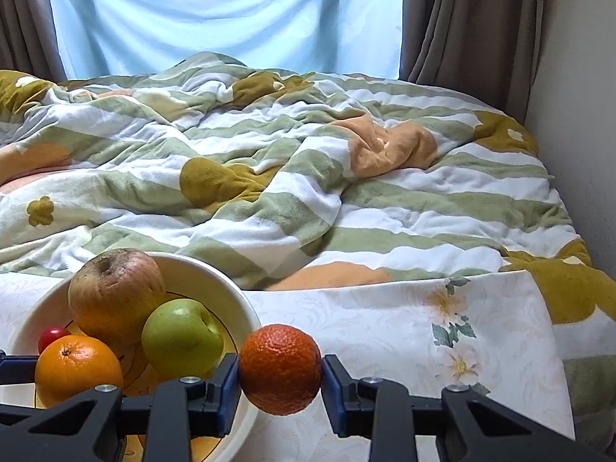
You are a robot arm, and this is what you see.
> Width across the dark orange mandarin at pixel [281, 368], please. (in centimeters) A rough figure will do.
3 centimeters
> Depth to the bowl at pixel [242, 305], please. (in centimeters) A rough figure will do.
25 centimeters
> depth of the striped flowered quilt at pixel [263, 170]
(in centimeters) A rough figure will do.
72 centimeters
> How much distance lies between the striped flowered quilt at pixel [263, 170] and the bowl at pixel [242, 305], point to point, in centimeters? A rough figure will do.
51 centimeters
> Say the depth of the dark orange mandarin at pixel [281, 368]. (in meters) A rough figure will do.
0.12 meters
